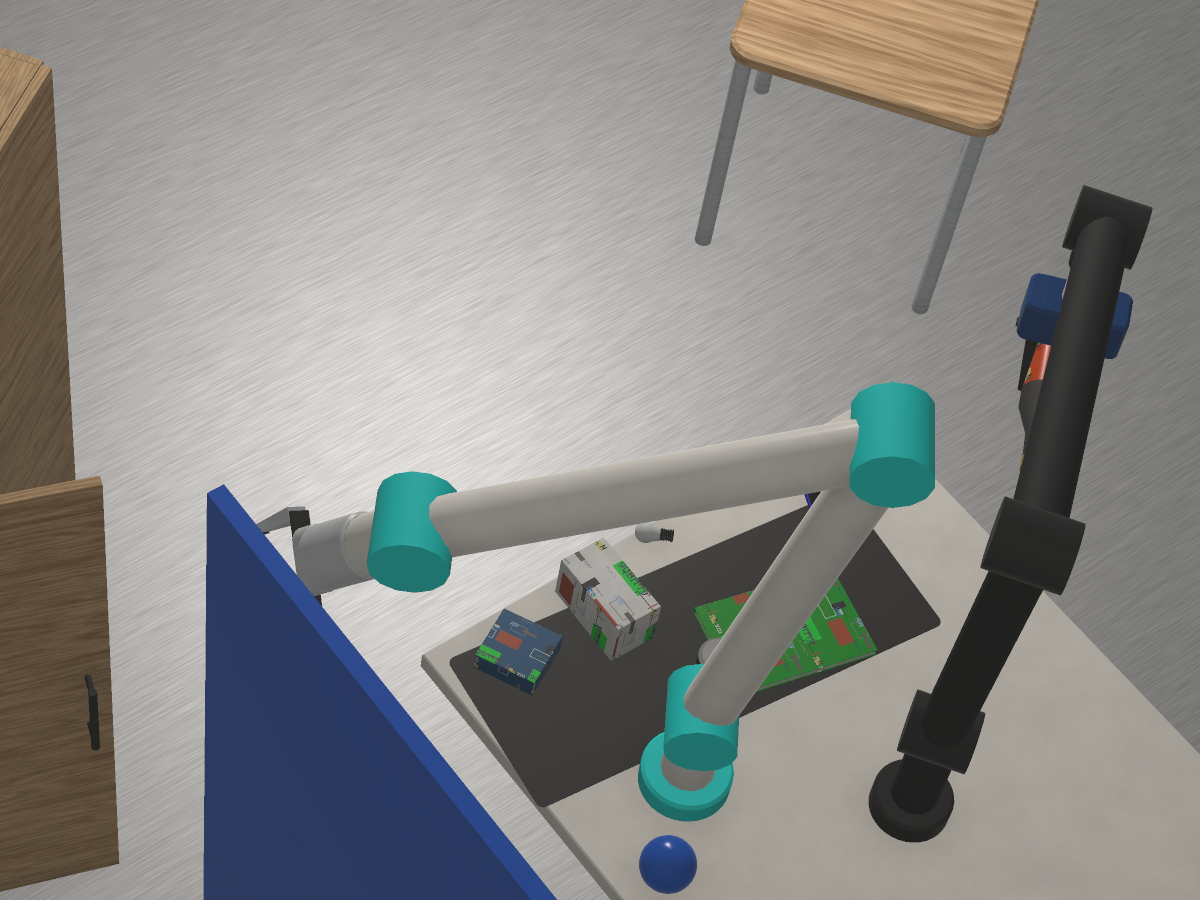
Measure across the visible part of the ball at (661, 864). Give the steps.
Physical size ≈ 6.5 cm
Endpoints: (639, 864), (696, 864)
Size in pixels = 696 - 639 = 57 px
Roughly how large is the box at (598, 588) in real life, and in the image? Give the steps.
Physical size ≈ 13.6 cm
Endpoints: (572, 555), (642, 642)
Size in pixels = sqrt((642 - 572)^2 + (642 - 555)^2) = 112 px
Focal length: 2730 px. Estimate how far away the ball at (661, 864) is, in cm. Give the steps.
Depth = focal length * physical size / size in pixels = 2730 * 6.5 / 57 = 311.3 cm
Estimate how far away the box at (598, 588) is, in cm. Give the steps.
Depth = focal length * physical size / size in pixels = 2730 * 13.6 / 112 = 331.5 cm
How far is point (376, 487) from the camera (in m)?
4.213
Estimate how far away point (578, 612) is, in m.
3.330
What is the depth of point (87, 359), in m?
4.292
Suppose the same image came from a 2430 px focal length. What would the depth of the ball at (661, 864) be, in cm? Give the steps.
Depth = focal length * physical size / size in pixels = 2430 * 6.5 / 57 = 277.1 cm
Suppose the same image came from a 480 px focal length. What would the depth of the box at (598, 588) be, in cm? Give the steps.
Depth = focal length * physical size / size in pixels = 480 * 13.6 / 112 = 58.3 cm
